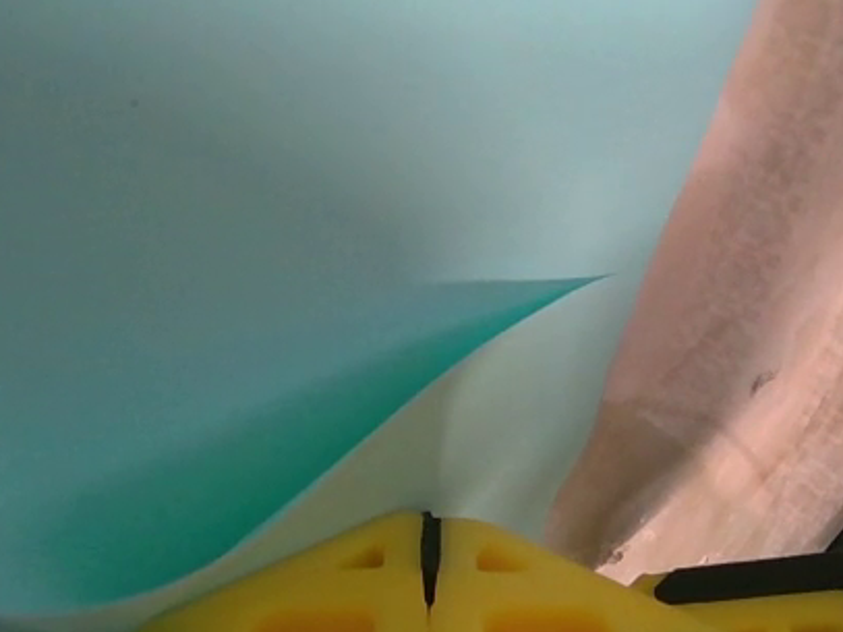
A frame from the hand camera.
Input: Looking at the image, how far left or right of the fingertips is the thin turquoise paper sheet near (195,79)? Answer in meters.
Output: Probably 0.014 meters to the left.
